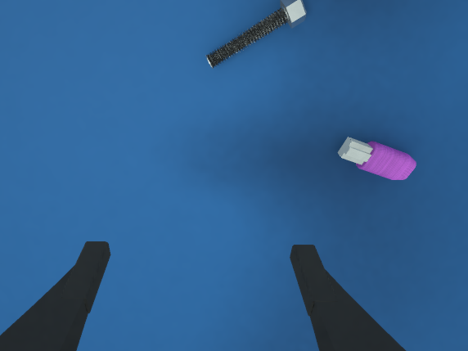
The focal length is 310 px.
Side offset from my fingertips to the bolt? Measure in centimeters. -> 3.9cm to the right
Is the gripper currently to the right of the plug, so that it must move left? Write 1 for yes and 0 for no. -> 0
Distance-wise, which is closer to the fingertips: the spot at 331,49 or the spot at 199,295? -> the spot at 331,49
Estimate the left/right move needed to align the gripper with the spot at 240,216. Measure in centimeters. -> 2.7cm to the right
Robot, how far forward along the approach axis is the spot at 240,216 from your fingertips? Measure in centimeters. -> roughly 9.5cm
